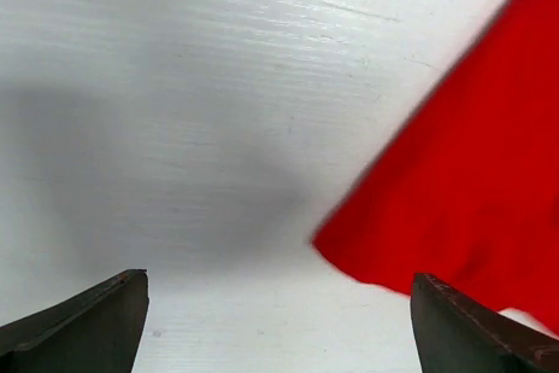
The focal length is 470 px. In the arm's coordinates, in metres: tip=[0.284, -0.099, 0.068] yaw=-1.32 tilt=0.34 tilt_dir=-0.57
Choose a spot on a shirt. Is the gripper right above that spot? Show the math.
Shirt: pixel (543, 176)
Spot straight below the gripper: (246, 183)
Error right in the picture ≈ 0.142 m
Error up in the picture ≈ -0.015 m
Picture right, in the arm's axes = (cos(yaw), sin(yaw)) = (cos(-1.32), sin(-1.32)) = (0.248, -0.969)
Picture up, in the arm's axes = (-sin(yaw), cos(yaw)) = (0.969, 0.248)
Move = error right * picture right + error up * picture up = 0.142 * (0.248, -0.969) + (-0.015) * (0.969, 0.248) = (0.021, -0.141) m
Target = tip + move = (0.284, -0.099) + (0.021, -0.141) = (0.305, -0.240) m
Length of the move = sqrt(0.021^2 + (-0.141)^2) = 0.143 m
Lined up (within 0.02 m)? 0.143 >= 0.02, so no
